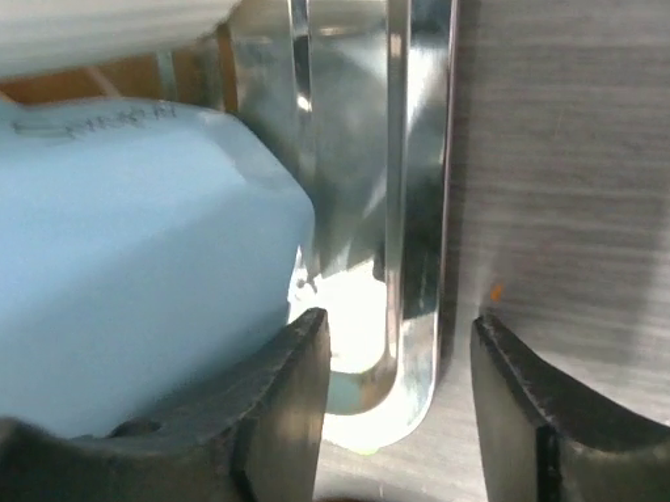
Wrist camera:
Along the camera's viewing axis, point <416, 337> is 0.151 meters out.
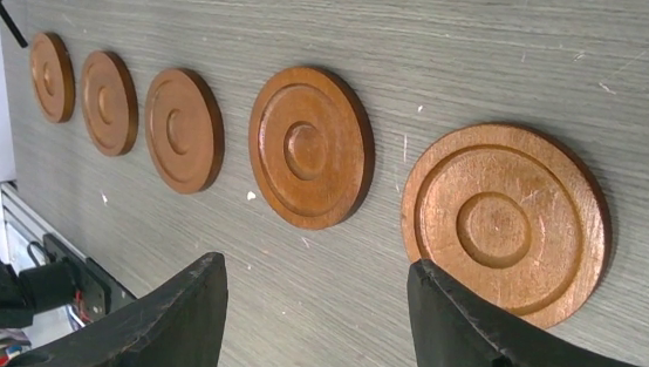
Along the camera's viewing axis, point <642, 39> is 0.210 meters out.
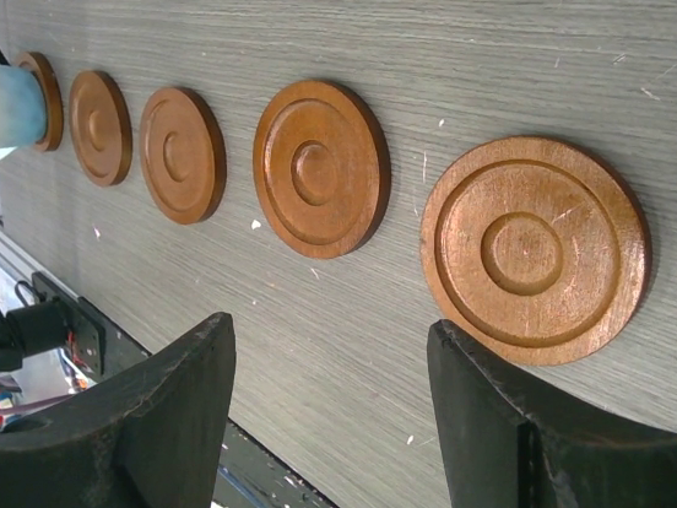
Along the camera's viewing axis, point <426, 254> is 0.285 meters out.
